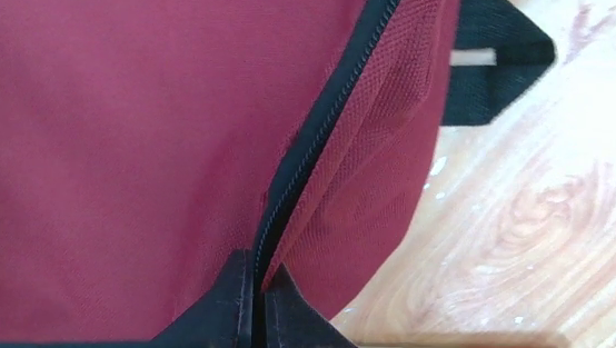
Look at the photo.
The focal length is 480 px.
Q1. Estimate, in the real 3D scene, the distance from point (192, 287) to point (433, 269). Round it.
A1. The distance from point (192, 287) to point (433, 269) is 4 inches.

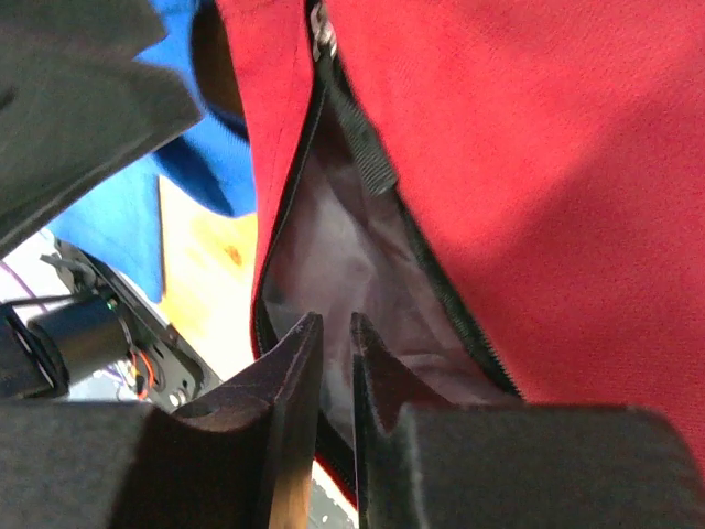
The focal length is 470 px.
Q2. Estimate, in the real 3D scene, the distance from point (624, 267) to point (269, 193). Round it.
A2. The distance from point (624, 267) to point (269, 193) is 4 inches.

